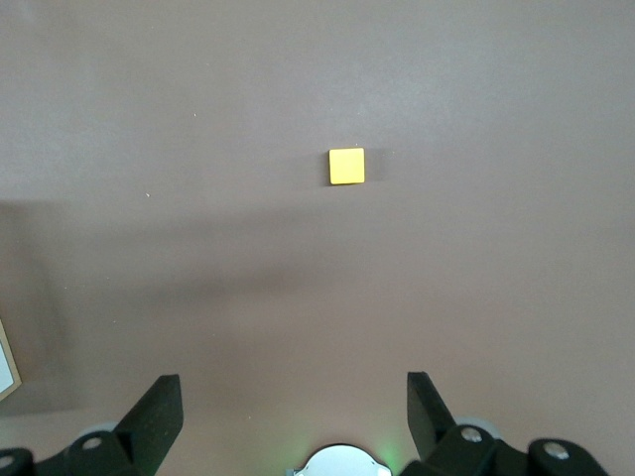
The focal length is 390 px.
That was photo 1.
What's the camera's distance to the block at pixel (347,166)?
0.587 m
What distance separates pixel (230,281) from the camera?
0.656 m
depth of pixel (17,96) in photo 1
0.593 m
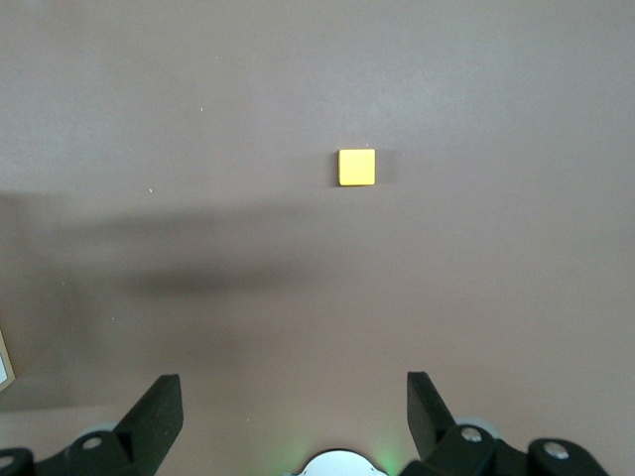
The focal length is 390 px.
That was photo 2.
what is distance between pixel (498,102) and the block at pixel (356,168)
0.231 m
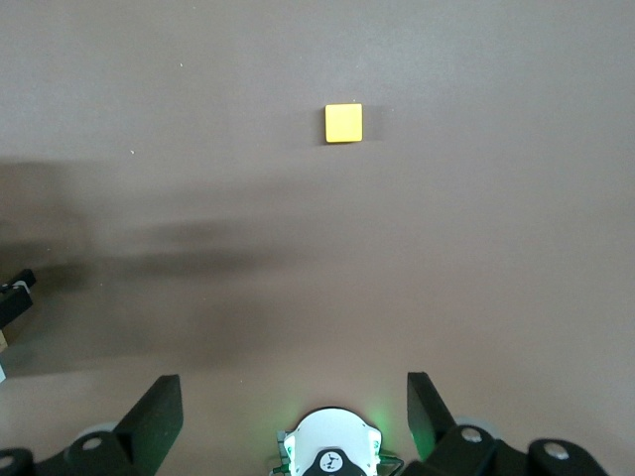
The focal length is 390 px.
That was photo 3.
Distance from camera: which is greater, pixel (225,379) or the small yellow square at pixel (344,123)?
Pixel (225,379)
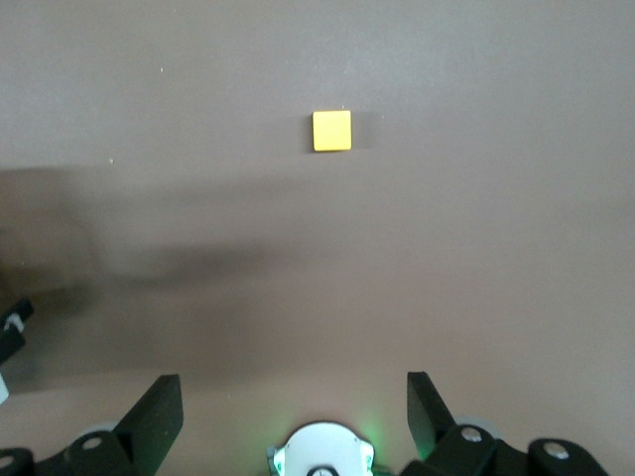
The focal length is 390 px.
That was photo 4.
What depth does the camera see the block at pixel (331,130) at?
0.534 m
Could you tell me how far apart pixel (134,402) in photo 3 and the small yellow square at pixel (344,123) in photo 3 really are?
0.645 m
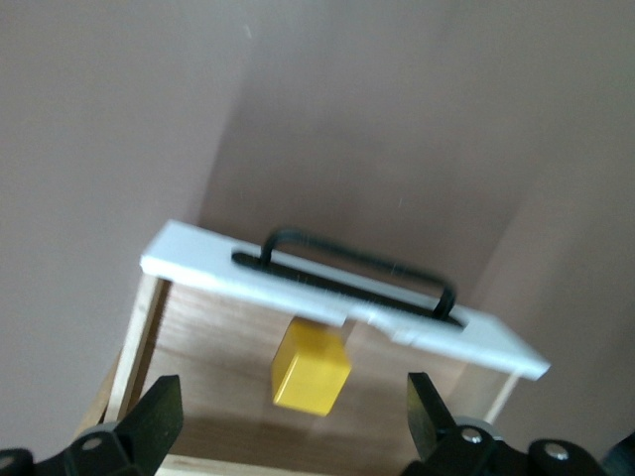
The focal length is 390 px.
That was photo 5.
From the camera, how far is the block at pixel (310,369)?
0.298 m
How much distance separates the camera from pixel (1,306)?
0.424 m
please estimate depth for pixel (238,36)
0.357 m
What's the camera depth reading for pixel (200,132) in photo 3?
0.579 m
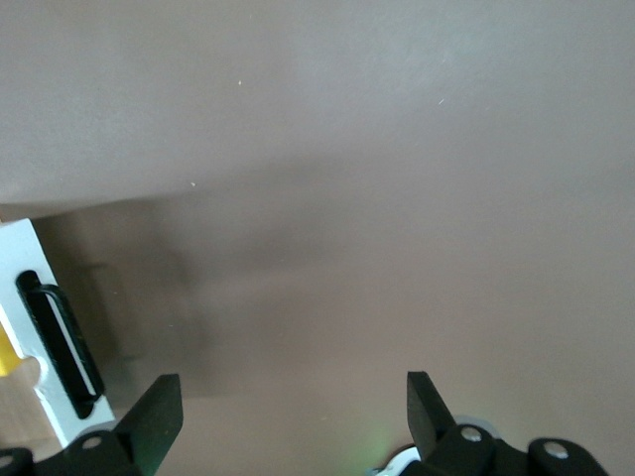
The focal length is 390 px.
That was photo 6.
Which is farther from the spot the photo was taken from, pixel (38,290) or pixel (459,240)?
Pixel (459,240)
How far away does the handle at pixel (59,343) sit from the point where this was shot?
0.465 m
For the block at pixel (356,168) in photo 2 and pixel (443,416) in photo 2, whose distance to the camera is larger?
The block at pixel (356,168) in photo 2
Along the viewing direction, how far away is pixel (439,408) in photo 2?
0.119 m
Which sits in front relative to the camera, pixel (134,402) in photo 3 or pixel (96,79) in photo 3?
Pixel (96,79) in photo 3
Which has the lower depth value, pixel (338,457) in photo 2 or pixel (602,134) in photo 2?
Pixel (602,134) in photo 2
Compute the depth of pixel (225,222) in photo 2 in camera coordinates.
0.617 m
